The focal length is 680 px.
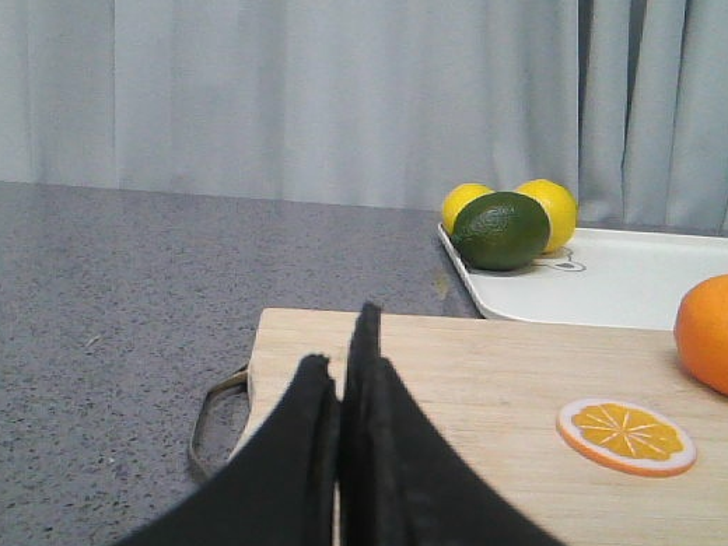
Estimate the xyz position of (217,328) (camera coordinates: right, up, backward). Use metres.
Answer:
(-0.091, -0.034, -0.426)

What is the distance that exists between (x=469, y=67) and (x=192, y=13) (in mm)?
297

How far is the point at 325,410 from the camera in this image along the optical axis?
108 millimetres

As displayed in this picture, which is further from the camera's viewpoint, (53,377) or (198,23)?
(198,23)

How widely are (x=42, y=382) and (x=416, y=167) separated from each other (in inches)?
20.20

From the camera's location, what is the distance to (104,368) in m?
0.363

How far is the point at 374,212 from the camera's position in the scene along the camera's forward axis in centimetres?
76.5

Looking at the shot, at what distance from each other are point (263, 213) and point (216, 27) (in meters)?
0.200

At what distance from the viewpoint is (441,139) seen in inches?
30.06

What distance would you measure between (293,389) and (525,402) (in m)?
0.245

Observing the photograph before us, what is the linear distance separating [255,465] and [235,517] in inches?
0.52

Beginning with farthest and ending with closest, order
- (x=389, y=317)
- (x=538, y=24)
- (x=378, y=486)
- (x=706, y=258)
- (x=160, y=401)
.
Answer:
(x=538, y=24) > (x=706, y=258) > (x=389, y=317) > (x=160, y=401) > (x=378, y=486)

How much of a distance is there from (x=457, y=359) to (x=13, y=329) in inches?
10.08

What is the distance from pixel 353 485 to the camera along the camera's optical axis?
102mm

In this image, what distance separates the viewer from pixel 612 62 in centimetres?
73.9

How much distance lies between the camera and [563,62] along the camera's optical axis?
2.384 ft

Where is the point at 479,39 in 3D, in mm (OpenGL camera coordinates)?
(123, 248, -726)

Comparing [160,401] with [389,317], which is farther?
[389,317]

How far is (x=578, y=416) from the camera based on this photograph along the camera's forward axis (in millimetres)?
319

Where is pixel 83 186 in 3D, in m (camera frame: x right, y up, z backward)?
(-0.312, 0.096, -0.759)

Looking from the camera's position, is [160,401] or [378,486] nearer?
[378,486]

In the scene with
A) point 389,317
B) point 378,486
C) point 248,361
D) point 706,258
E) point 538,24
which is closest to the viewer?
point 378,486

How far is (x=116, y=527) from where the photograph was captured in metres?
0.251
